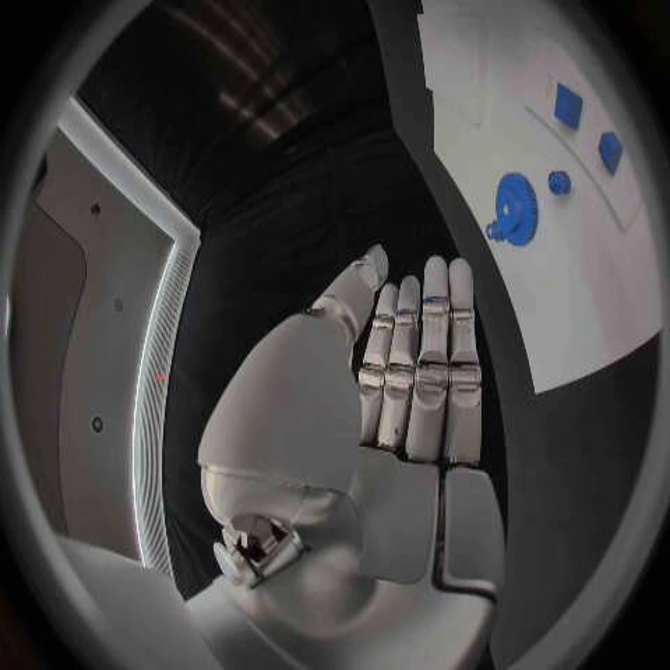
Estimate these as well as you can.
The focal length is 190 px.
Operator: How far into the scene is the spot at 317,272, counting from the camera, in cm? Return JSON.
Robot: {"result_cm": 89.8}
Operator: How far into the scene is the spot at 184,334, counting from the camera, in cm? Return JSON.
Robot: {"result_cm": 119.4}
Operator: How far into the scene is the spot at 214,261, counting from the camera, in cm? Return JSON.
Robot: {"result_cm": 128.3}
